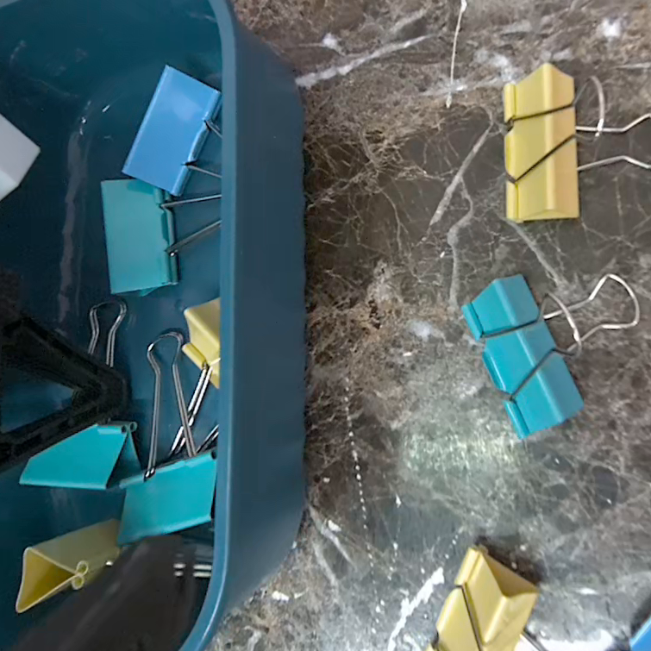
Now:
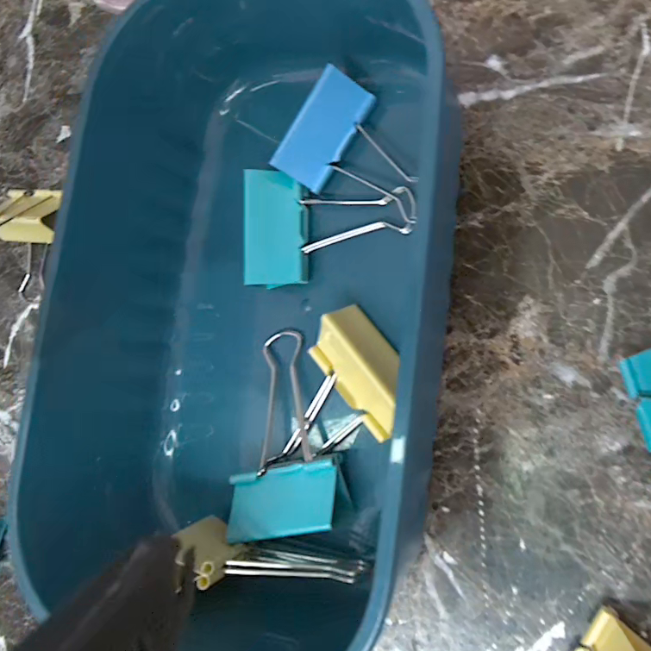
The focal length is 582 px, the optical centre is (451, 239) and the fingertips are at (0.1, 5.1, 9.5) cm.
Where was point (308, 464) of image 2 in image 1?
[192, 459]
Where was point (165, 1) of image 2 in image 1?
out of view
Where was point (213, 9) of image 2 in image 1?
[41, 29]
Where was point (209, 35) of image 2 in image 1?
[48, 56]
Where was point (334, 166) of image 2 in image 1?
[191, 166]
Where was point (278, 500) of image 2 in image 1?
[164, 498]
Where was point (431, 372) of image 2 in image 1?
[290, 350]
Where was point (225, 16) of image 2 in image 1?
[55, 35]
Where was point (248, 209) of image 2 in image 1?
[108, 221]
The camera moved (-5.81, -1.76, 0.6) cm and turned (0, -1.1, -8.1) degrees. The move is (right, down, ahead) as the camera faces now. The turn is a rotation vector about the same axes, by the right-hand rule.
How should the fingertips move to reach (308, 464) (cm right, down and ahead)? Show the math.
In image 1: (192, 459)
Lens distortion: small
Without the rotation = (192, 459) rotated by (0, 1.1, 8.1) degrees = (177, 420)
Disparity in x = 177 - 308 = -131 px
Pixels from centre = 177 - 451 = -274 px
Depth = (focal length * move right - pixels from centre * move ahead) / disparity = (582 * (-5.81) - (-274) * 0.6) / (-131) = (-3381.42 - (-164.4)) / (-131) = -3217.02 / (-131) = 24.6 cm
Right of the camera: about -6.1 cm
Down from the camera: about 8.9 cm
From the fingertips = (right, down, depth) - fingertips = (-6.1, 8.9, 24.6) - (0.1, 5.1, 9.5) = (-6.2, 3.8, 15.1) cm
Between the fingers? no
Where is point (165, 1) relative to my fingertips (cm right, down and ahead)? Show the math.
In image 1: out of view, so can't triangulate
Depth: about 24.9 cm
Right of the camera: about -12.3 cm
Down from the camera: about -9.5 cm
From the fingertips = (right, down, depth) - fingertips = (-12.3, -9.5, 24.9) - (0.1, 5.1, 9.5) = (-12.4, -14.6, 15.4) cm
Between the fingers? no
